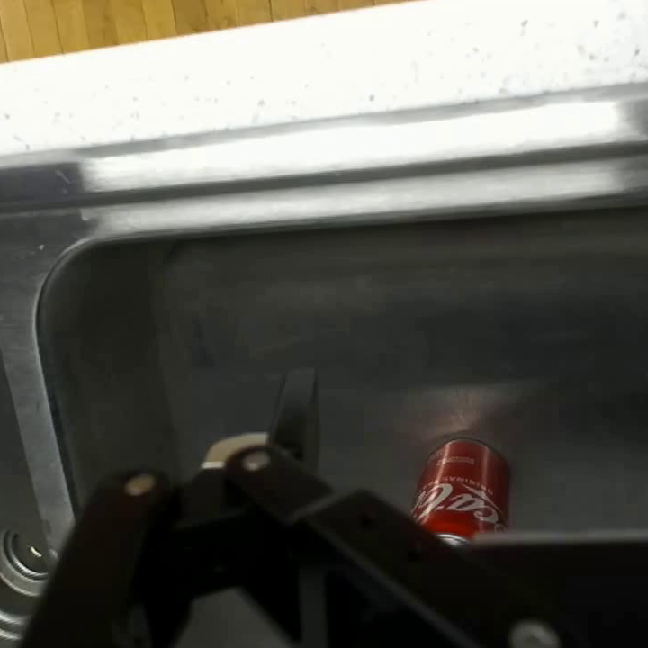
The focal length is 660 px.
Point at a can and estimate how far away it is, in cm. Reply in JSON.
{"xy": [463, 487], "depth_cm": 36.7}
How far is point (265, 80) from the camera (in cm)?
26.5
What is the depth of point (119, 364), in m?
0.384
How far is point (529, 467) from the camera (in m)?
0.418
